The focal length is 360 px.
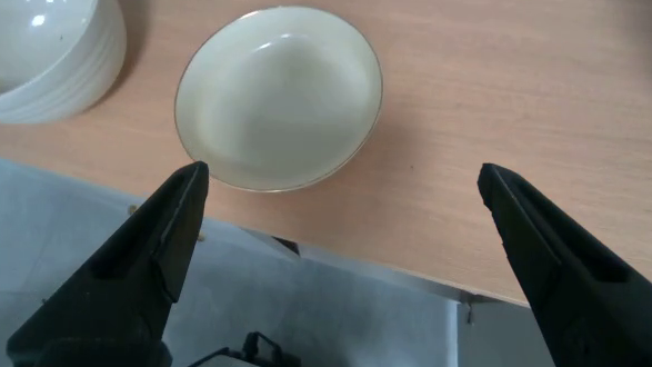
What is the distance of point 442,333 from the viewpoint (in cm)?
87.2

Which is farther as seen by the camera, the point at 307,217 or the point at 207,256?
the point at 207,256

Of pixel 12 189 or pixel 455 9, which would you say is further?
pixel 12 189

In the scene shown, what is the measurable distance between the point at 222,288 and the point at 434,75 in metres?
0.88

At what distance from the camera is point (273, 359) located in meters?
0.75

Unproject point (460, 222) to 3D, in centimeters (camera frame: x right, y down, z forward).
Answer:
(8.3, 2.5, 22.8)

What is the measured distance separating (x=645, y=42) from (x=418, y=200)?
19.4 centimetres

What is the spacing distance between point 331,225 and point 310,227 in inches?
0.56

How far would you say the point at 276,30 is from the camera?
0.27m

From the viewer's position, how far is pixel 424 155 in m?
0.24

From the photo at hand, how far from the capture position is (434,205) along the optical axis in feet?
0.77

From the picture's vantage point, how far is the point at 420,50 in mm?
272

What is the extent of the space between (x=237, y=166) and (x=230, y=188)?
1.8cm

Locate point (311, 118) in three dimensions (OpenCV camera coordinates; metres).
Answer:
(-0.011, -0.047, 0.264)

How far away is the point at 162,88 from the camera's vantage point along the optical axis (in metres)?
0.29

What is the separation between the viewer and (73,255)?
31.16 inches

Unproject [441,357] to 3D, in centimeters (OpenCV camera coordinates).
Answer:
(27.0, 40.7, 85.7)

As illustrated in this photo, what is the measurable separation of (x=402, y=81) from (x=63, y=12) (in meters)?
0.29

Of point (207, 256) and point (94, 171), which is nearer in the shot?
point (94, 171)

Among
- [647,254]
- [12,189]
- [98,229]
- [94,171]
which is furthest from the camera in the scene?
[98,229]

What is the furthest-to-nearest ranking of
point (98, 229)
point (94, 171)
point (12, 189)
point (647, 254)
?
point (98, 229) → point (12, 189) → point (94, 171) → point (647, 254)

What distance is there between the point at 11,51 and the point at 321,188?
0.28 meters

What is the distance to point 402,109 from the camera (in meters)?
0.26
